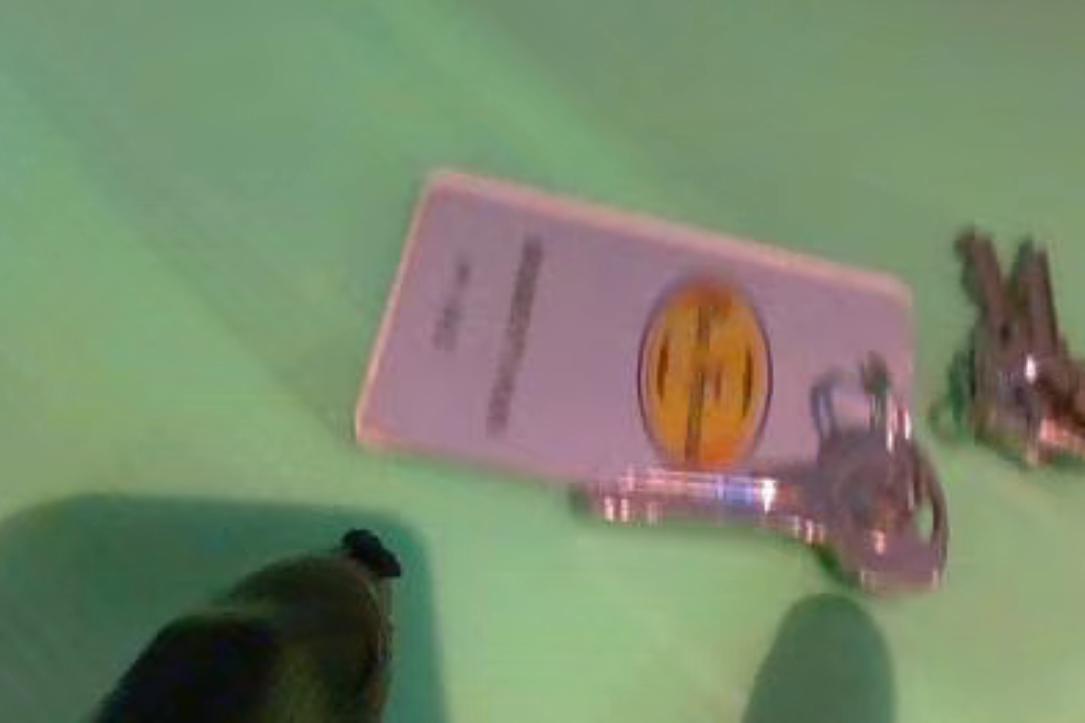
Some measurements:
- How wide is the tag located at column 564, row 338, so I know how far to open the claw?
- Probably around 7.1 cm.
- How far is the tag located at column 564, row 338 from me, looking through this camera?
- It's 18.2 cm away.
